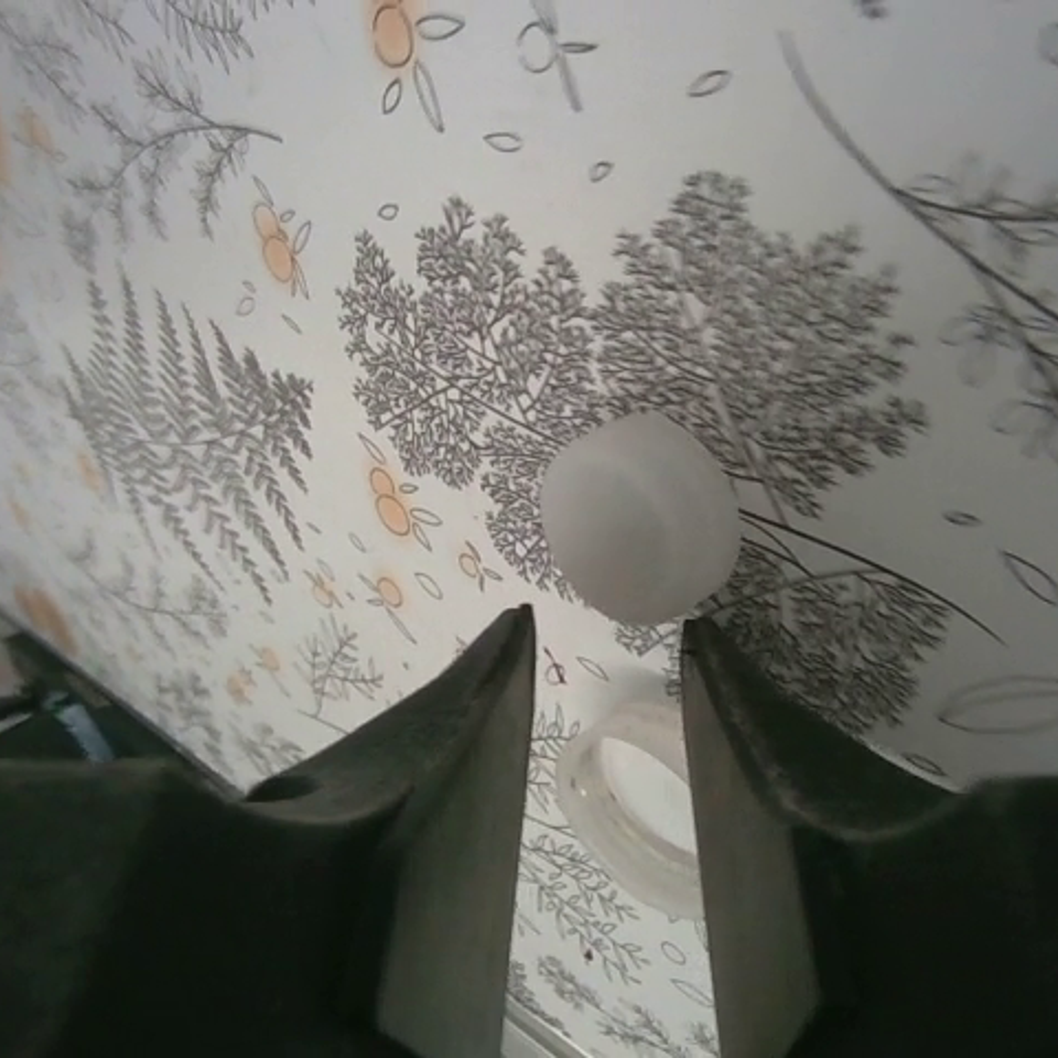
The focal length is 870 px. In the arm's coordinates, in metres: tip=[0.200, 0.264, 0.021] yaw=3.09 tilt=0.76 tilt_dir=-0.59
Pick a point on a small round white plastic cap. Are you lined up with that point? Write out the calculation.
Small round white plastic cap: pixel (642, 527)
Spot straight below the gripper: (646, 610)
Gap right in the picture ≈ 0.008 m
Gap up in the picture ≈ 0.025 m
Picture right, in the arm's axes = (cos(yaw), sin(yaw)) = (cos(3.09), sin(3.09)) = (-0.999, 0.052)
Picture up, in the arm's axes = (-sin(yaw), cos(yaw)) = (-0.052, -0.999)
Move = gap right * picture right + gap up * picture up = 0.008 * (-0.999, 0.052) + 0.025 * (-0.052, -0.999) = (-0.009, -0.025) m
Goal = tip + move = (0.200, 0.264) + (-0.009, -0.025) = (0.191, 0.239) m
Length of the move = sqrt((-0.009)^2 + (-0.025)^2) = 0.027 m
Lined up (within 0.02 m)? 0.027 >= 0.02, so no
